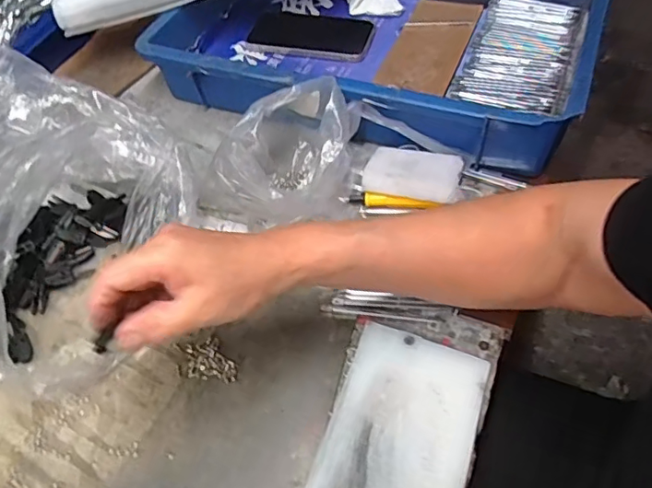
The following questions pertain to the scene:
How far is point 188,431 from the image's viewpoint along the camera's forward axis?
39.1 centimetres

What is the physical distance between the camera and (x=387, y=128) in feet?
1.663

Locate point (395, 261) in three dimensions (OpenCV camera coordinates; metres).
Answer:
(0.041, 0.010, 0.341)

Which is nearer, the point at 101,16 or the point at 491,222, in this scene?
the point at 491,222

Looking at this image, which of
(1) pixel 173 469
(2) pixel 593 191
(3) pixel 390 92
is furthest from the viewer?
(3) pixel 390 92

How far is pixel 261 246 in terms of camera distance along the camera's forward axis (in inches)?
12.73

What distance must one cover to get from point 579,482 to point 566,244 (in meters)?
0.188

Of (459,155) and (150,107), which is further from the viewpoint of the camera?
(150,107)

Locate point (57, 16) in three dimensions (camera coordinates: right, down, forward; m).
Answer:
(-0.276, -0.235, 0.542)

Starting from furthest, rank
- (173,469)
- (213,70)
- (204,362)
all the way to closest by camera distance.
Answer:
1. (213,70)
2. (204,362)
3. (173,469)

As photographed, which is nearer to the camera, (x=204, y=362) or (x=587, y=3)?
(x=204, y=362)

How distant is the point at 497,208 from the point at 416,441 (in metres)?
0.161

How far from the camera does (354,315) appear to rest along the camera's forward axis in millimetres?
434

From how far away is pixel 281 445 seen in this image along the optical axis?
381 mm

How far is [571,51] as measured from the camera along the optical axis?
1.926ft

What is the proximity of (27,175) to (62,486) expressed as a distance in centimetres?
21.6

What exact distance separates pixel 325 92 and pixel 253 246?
8.38 inches

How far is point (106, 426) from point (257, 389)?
0.113m

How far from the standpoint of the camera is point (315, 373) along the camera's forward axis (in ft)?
1.336

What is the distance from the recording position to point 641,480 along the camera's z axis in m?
0.280

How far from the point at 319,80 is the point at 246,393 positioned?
0.267m

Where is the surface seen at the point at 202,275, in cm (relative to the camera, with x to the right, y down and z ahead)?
(-7.0, 1.7, 30.4)

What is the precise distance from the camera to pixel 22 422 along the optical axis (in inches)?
15.68
